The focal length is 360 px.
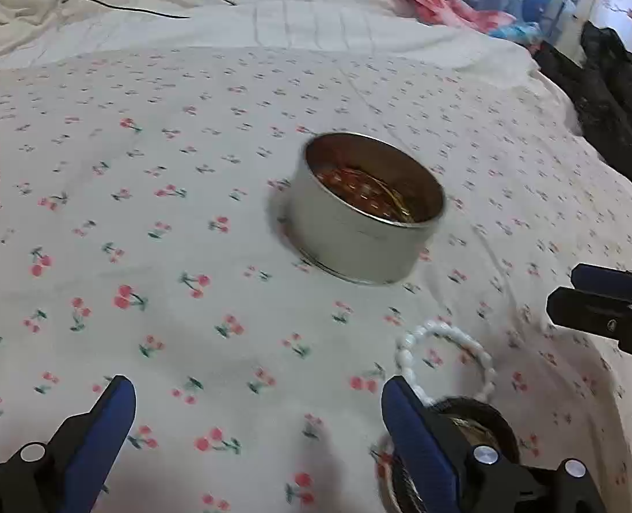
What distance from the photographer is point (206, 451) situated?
0.407 feet

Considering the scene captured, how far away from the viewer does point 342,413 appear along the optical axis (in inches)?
6.00

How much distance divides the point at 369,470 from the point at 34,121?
0.353 m

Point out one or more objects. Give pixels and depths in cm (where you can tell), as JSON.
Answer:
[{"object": "cherry-print bed", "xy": [27, 233], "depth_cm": 16.0}, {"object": "white bracelet", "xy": [448, 360]}, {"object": "tin", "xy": [365, 233], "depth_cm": 18.6}]

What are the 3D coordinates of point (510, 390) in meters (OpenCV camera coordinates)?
(0.124, 0.078, 0.185)

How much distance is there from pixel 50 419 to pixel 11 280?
87 millimetres

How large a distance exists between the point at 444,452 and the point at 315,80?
16.00 inches

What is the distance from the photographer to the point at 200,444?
0.126m

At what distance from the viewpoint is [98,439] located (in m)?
0.070

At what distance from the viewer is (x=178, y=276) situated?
174 millimetres

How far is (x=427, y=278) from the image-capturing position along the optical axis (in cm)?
22.6

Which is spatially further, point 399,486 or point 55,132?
point 55,132

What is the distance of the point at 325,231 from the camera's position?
19.6 cm

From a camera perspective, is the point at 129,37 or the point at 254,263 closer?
the point at 254,263

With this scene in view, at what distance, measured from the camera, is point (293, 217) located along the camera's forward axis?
216 mm

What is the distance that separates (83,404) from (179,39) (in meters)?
0.502

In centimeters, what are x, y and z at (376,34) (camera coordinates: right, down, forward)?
(13.4, -43.2, 58.9)

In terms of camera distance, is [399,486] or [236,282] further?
[236,282]
